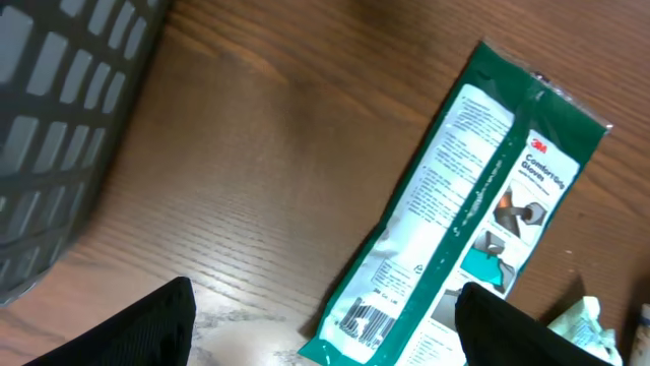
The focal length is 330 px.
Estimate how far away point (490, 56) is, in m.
0.284
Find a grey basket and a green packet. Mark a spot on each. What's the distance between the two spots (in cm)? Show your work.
Grey basket: at (75, 42), depth ≈ 16.3 cm
Green packet: at (504, 153), depth ≈ 27.4 cm
Gap across the image ≈ 27.7 cm
Depth gap = 27.4 - 16.3 = 11.1 cm
Distance = sqrt(gap across the image^2 + depth gap^2) = sqrt(27.7^2 + 11.1^2) = 29.8 cm
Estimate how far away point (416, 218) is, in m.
0.268
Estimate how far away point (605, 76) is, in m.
0.302
